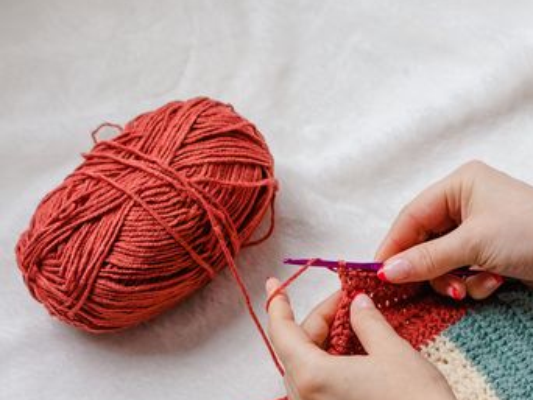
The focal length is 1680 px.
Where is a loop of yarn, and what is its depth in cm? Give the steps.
Pixel: (150, 217)
Edge pixels: (38, 298), (259, 136)
Size in pixels = √((259 − 38)² + (298 − 136)²) = 274 px
Real size ≈ 13.7 cm
Distance = focal length × real size / size in pixels = 1680 × 13.7 / 274 = 84.0 cm
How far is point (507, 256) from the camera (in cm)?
82.4
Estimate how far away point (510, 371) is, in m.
0.829
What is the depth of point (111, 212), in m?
0.830
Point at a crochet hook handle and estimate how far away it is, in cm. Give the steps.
Pixel: (365, 265)
Edge pixels: (282, 260), (477, 271)
Size in pixels = √((477 − 282)² + (271 − 260)²) = 195 px
Real size ≈ 9.6 cm
Distance = focal length × real size / size in pixels = 1680 × 9.6 / 195 = 82.7 cm
